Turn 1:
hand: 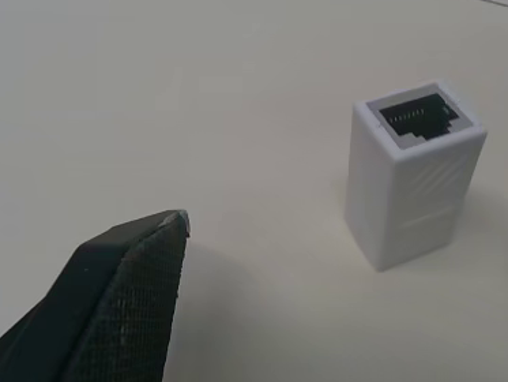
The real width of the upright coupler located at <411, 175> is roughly 2.6cm.
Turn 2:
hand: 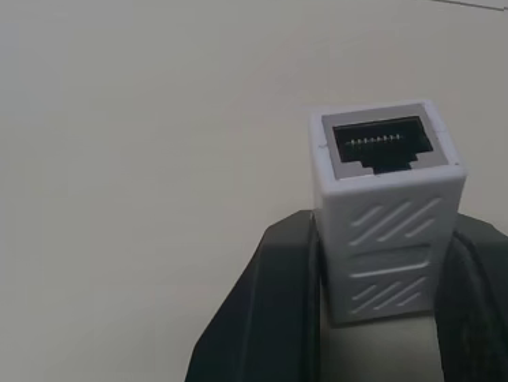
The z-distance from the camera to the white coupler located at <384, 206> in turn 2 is 7.8cm.
